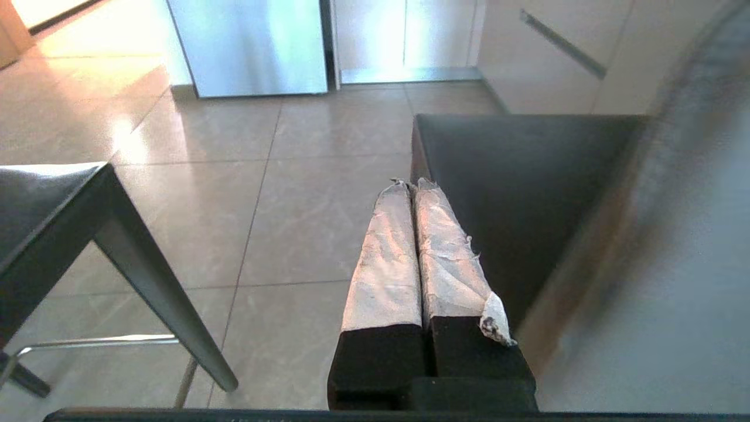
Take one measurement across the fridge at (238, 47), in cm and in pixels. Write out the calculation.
Real size: about 66.5 cm
Edges: (182, 49), (334, 45)
Size in pixels = sqrt((334 - 182)^2 + (49 - 45)^2) = 152 px
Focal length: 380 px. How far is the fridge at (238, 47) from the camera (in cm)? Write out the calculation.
Distance from the camera = focal length * real size / size in pixels = 380 * 66.5 / 152 = 166.2 cm
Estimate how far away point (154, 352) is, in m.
0.830
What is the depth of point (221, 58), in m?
1.655
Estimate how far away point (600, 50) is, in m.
0.927
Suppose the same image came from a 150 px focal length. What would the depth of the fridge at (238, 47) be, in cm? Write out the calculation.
Distance from the camera = focal length * real size / size in pixels = 150 * 66.5 / 152 = 65.6 cm
